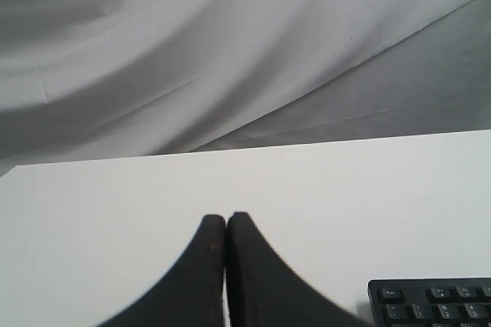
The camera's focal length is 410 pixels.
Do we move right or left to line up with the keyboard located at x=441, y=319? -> right
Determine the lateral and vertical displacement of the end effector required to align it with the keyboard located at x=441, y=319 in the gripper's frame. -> 15.5 cm right, 14.6 cm down
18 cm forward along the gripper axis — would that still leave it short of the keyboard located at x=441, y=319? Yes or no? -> no
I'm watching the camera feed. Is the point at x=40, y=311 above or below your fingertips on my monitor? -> below
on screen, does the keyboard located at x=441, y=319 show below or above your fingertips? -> below
